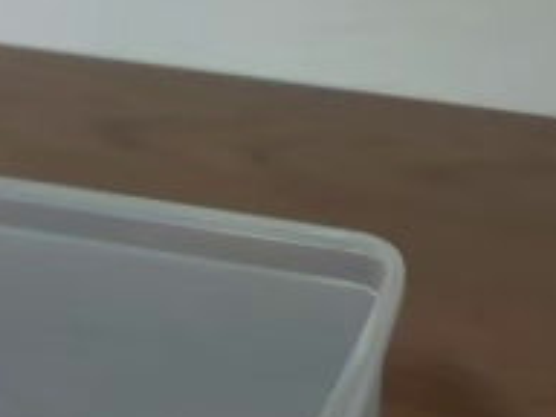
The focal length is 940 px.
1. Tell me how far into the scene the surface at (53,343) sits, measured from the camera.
34.3 cm
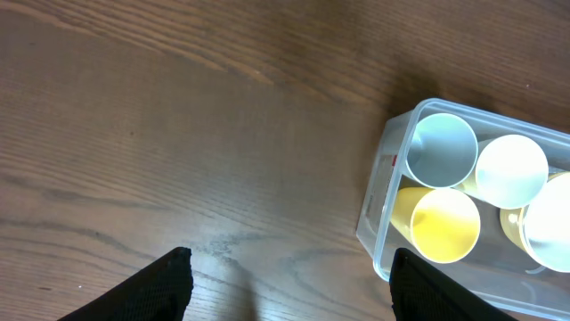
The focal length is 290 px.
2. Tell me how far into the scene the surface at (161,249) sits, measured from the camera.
36.0 cm
